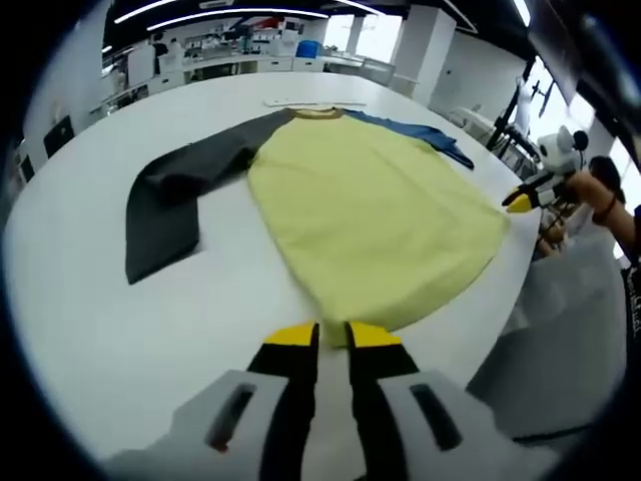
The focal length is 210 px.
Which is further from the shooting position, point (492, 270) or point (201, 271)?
point (492, 270)

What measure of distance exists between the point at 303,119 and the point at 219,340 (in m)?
0.384

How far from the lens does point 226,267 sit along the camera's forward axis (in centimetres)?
15.9

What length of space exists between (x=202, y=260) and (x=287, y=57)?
2510mm

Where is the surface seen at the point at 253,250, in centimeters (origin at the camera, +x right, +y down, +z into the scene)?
(-6.5, 1.2, 17.4)

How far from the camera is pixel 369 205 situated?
231mm

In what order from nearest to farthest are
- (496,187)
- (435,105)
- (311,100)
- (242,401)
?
1. (242,401)
2. (496,187)
3. (311,100)
4. (435,105)

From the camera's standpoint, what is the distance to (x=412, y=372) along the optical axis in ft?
0.208

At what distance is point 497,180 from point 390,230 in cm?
44.5

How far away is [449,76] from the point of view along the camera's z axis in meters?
3.238

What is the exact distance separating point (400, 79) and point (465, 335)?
4161mm

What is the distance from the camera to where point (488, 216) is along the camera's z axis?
10.92 inches

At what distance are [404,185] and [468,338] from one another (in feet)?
0.683

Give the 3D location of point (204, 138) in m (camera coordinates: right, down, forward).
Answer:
(-0.204, -0.159, 0.275)

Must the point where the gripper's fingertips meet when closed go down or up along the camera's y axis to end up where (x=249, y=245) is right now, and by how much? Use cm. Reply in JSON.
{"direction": "up", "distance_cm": 4.3}

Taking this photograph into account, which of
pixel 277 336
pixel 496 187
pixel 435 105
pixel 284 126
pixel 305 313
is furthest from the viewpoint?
pixel 435 105

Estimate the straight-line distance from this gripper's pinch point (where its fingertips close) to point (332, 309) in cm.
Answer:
2.4

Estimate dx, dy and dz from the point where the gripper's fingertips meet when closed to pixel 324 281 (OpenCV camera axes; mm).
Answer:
(-2, -15, 40)

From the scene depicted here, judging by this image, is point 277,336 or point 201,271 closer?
point 277,336

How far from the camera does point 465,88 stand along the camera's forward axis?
3104mm

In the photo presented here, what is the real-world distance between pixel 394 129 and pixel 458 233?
1.001 feet

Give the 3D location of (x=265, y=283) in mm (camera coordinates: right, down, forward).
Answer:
(-50, 37, 157)

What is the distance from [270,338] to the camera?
0.091 metres

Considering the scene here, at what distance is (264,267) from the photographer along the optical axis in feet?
0.544

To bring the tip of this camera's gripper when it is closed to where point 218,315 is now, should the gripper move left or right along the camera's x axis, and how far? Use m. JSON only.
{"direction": "left", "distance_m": 0.079}

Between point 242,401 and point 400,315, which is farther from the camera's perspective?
point 400,315

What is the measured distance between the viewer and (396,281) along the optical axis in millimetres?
173
